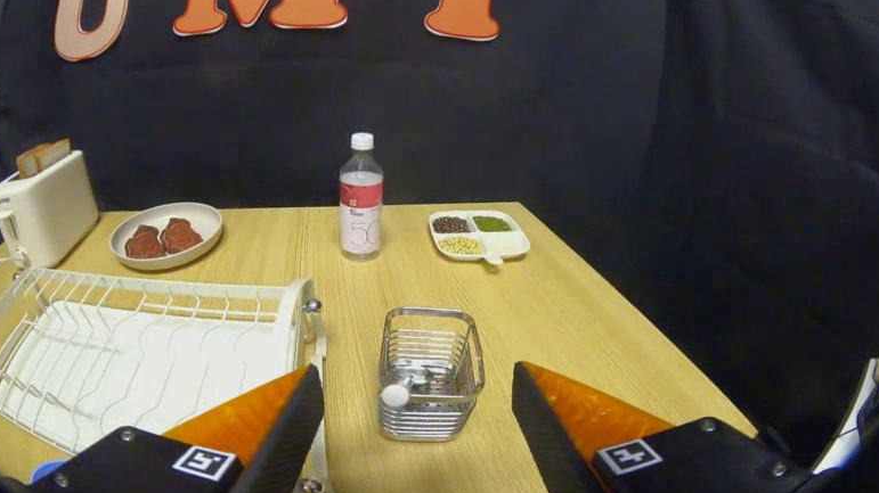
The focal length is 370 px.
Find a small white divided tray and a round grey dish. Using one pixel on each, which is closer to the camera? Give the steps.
Small white divided tray: pixel (480, 236), depth: about 56.6 cm
Round grey dish: pixel (167, 236), depth: about 49.2 cm
Depths: 49.2 < 56.6
Closer to the camera: round grey dish
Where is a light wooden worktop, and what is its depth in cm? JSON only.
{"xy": [539, 331], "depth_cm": 38.8}
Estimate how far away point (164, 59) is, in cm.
54.8
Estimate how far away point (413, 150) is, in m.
0.738
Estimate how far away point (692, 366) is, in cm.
30.6
